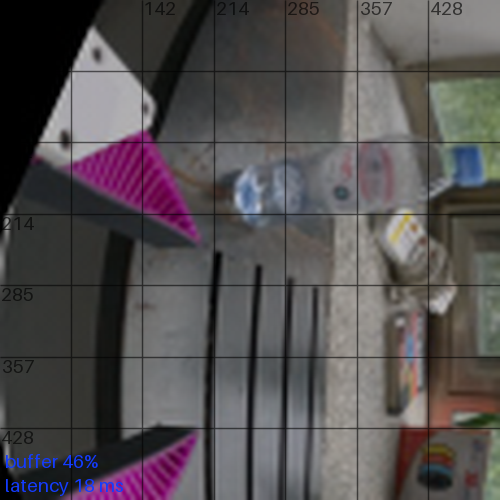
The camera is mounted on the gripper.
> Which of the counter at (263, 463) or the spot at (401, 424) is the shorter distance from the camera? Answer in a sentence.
Between the counter at (263, 463) and the spot at (401, 424), the one that comes first in depth is the counter at (263, 463).
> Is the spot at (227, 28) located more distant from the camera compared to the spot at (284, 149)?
nope
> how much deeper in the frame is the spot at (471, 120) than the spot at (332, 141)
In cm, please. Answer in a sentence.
The extra depth of the spot at (471, 120) over the spot at (332, 141) is 38.7 centimeters.
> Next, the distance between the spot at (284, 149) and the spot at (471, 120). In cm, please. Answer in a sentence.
Between the spot at (284, 149) and the spot at (471, 120), the distance is 80.8 centimeters.
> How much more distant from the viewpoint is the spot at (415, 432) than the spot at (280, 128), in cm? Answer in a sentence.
The depth of the spot at (415, 432) minus the depth of the spot at (280, 128) comes out to 27.8 centimeters.
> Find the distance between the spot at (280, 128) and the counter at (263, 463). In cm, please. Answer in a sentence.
The distance of the spot at (280, 128) from the counter at (263, 463) is about 36.8 centimeters.
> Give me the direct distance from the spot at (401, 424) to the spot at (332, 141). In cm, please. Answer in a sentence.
Between the spot at (401, 424) and the spot at (332, 141), the distance is 62.8 centimeters.
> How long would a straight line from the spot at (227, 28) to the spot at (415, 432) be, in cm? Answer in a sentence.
A string stretched from the spot at (227, 28) to the spot at (415, 432) would measure 83.1 centimeters.
